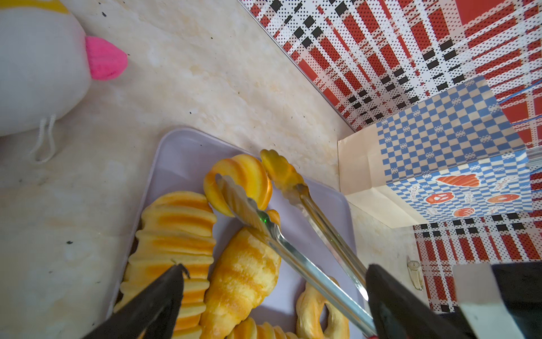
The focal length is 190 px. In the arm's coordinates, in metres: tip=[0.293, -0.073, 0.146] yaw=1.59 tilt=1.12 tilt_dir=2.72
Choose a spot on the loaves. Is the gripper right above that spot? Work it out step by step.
Loaves: at (176, 234)
Going straight down, the gripper lands at: (195, 277)
Gap right in the picture ≈ -0.023 m
Gap up in the picture ≈ 0.028 m
Picture right, in the arm's axes = (cos(yaw), sin(yaw)) = (cos(1.59), sin(1.59)) = (-0.019, 1.000)
Picture up, in the arm's axes = (-sin(yaw), cos(yaw)) = (-1.000, -0.019)
Move = gap right × picture right + gap up × picture up = -0.023 × (-0.019, 1.000) + 0.028 × (-1.000, -0.019) = (-0.028, -0.024) m
Goal = tip + move = (0.293, -0.073) + (-0.028, -0.024) = (0.265, -0.097) m
Distance to move = √((-0.028)² + (-0.024)²) = 0.037 m
Lined up (within 0.02 m)? 0.037 ≥ 0.02, so no
